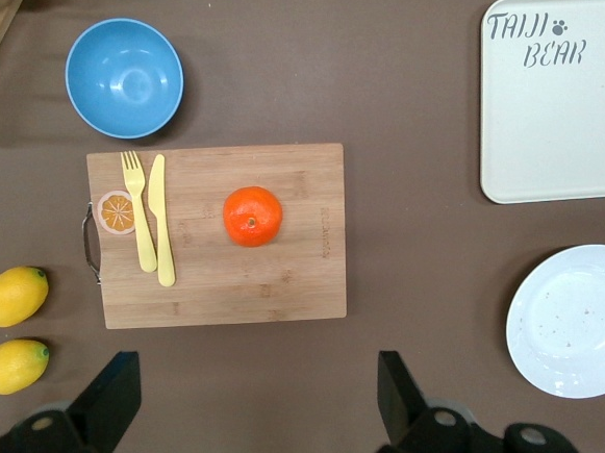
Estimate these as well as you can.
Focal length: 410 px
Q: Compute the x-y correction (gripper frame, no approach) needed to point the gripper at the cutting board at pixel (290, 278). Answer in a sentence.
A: To line the gripper up with the cutting board at pixel (290, 278) in its own frame, it should move 1.6 cm to the right and 6.7 cm down.
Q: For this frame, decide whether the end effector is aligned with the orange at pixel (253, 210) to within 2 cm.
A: nope
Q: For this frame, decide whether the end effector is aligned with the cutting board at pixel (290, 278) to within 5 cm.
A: nope
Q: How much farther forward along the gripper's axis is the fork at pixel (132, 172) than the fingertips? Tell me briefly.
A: Roughly 35.9 cm.
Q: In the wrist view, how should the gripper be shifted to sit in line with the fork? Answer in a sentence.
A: Move 18.6 cm to the left and 7.6 cm up.
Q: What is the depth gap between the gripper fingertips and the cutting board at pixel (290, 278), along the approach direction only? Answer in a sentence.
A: I'd say 37.8 cm.
